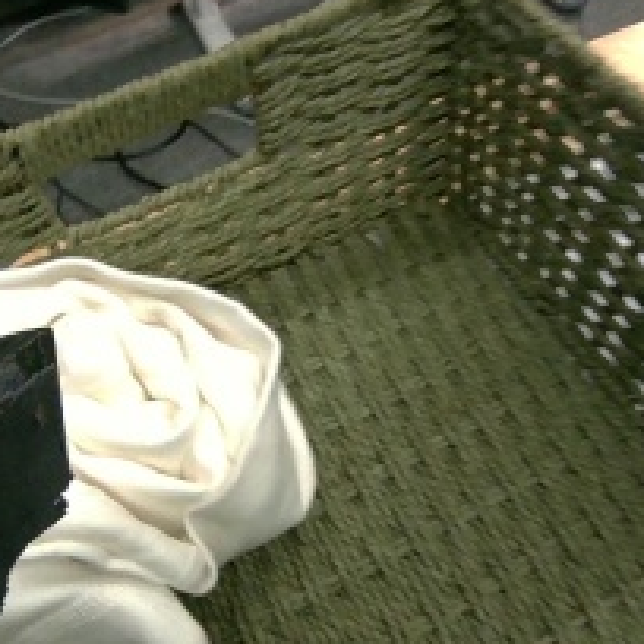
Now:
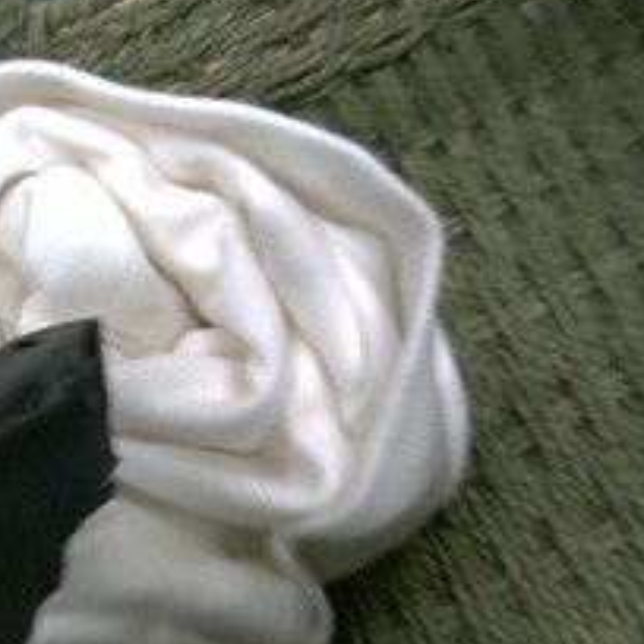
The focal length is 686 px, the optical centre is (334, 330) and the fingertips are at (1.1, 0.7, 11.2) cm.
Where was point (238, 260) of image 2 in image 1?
[175, 363]
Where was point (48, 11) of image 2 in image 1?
[77, 231]
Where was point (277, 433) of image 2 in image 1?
[189, 458]
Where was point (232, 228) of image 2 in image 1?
[173, 346]
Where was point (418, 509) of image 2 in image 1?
[273, 514]
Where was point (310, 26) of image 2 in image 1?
[229, 243]
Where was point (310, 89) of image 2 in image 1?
[230, 279]
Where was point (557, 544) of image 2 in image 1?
[369, 552]
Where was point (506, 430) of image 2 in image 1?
[341, 484]
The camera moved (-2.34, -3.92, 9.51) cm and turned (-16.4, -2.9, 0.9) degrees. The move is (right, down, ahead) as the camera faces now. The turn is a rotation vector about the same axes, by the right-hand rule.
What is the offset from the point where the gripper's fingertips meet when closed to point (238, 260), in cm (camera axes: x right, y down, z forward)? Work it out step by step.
Match in image 1: (175, 363)
Lens distortion: small
With the camera's turn undone = (175, 363) rotated by (16.4, 2.9, -0.9) degrees = (207, 166)
Disparity in y = 166 - 260 = -94 px
Pixels from centre = 166 - 330 = -164 px
Depth = (focal length · move down - pixels from centre · move ahead) / disparity = (686 · (-3.92) - (-164) · 9.51) / (-94) = (-2689.12 - (-1559.64)) / (-94) = -1129.48 / (-94) = 12.0 cm
Right of the camera = (x - centre x) · depth / focal length = (238 - 334) · 12.0 / 686 = -1.7 cm
Down from the camera = (y - centre y) · depth / focal length = (260 - 330) · 12.0 / 686 = -1.2 cm
From the fingertips = (right, down, depth) - fingertips = (-1.7, -1.2, 12.0) - (1.1, 0.7, 11.2) = (-2.8, -1.9, 0.8) cm
Between the fingers? maybe
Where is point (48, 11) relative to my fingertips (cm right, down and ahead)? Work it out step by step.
Match in image 1: (77, 231)
Lens distortion: small
With the camera's turn undone = (77, 231) rotated by (16.4, 2.9, -0.9) degrees = (93, 24)
Disparity in x = 93 - 48 = 45 px
Pixels from centre = 93 - 334 = -241 px
Depth = (focal length · move right - pixels from centre · move ahead) / disparity = (686 · (-2.34) - (-241) · 9.51) / 45 = (-1605.24 - (-2291.91)) / 45 = 686.67 / 45 = 15.3 cm
Right of the camera = (x - centre x) · depth / focal length = (48 - 334) · 15.3 / 686 = -6.4 cm
Down from the camera = (y - centre y) · depth / focal length = (11 - 330) · 15.3 / 686 = -7.1 cm
From the fingertips = (right, down, depth) - fingertips = (-6.4, -7.1, 15.3) - (1.1, 0.7, 11.2) = (-7.5, -7.8, 4.1) cm
Between the fingers? no
